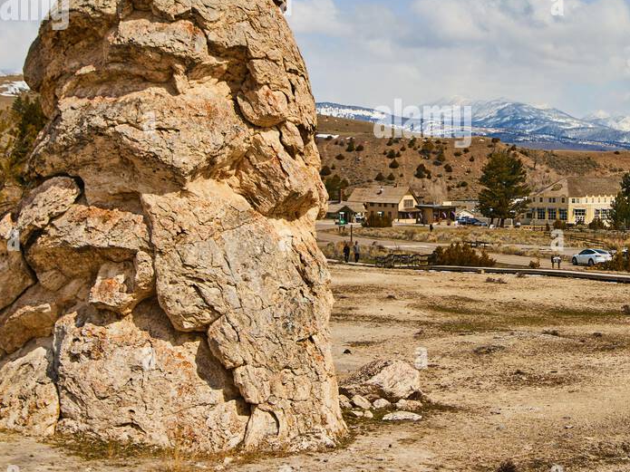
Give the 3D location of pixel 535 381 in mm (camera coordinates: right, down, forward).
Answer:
(4901, 3257, 18613)

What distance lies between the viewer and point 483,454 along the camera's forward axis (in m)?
12.8

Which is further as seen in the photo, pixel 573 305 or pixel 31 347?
pixel 573 305

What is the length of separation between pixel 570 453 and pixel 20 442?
7.85 meters

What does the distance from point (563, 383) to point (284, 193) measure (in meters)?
8.26

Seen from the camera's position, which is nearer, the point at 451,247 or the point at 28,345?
the point at 28,345

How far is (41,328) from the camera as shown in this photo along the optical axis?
1406 centimetres

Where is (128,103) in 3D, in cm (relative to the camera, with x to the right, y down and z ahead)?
(-282, -203, 1318)

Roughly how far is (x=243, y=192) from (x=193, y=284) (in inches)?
81.1

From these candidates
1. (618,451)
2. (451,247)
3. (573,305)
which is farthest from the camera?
(451,247)

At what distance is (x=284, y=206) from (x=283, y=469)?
4.50 meters

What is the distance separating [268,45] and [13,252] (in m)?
5.28

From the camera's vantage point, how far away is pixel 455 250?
53.7 m

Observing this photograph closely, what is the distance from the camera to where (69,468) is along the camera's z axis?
36.5 ft

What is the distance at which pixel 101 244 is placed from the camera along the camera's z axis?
13195 millimetres

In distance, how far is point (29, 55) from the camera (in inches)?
616

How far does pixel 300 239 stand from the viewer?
566 inches

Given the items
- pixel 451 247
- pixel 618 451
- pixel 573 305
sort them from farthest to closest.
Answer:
1. pixel 451 247
2. pixel 573 305
3. pixel 618 451

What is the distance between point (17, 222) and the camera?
14021mm

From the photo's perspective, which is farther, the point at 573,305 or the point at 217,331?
the point at 573,305

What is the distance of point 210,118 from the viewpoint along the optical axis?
1345 cm

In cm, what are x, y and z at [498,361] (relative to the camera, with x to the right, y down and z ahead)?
(465, 321, 2131)

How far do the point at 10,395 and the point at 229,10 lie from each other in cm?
674
